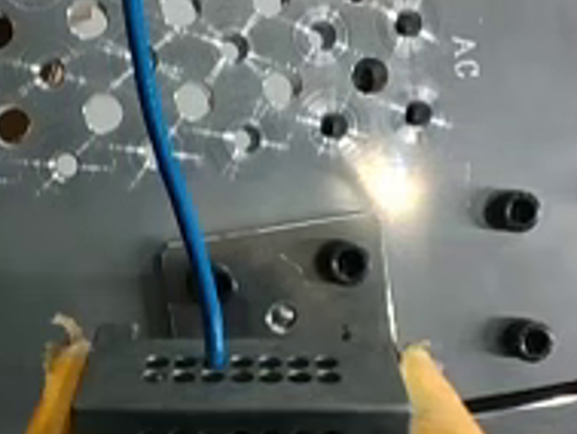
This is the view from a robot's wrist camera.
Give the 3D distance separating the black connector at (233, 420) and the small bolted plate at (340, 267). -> About 10.1 cm.
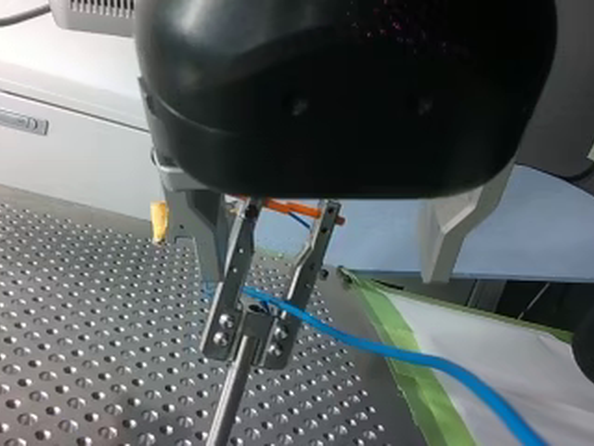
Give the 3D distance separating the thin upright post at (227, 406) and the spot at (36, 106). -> About 96.0 cm.
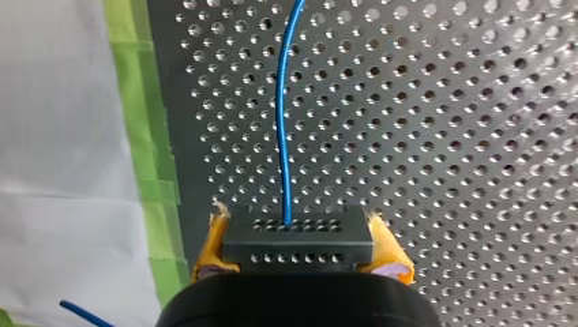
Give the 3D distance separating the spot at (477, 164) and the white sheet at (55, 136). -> About 39.3 cm.
